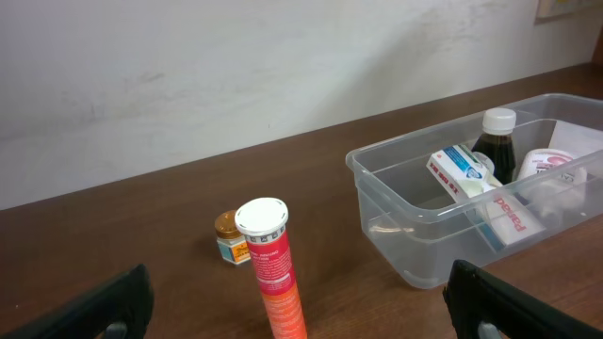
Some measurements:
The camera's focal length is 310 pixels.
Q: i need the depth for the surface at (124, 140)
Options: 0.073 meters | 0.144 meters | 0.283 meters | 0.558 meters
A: 0.558 meters
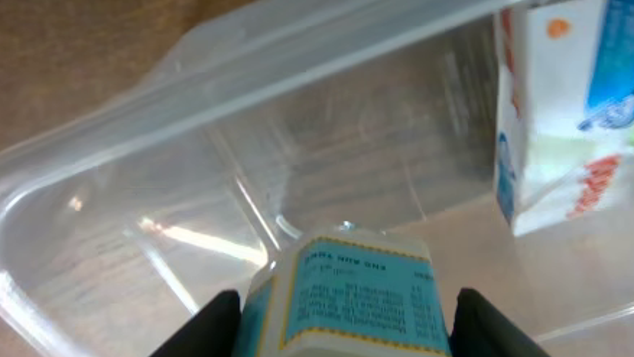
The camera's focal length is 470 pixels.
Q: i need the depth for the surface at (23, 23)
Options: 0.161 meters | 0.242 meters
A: 0.161 meters
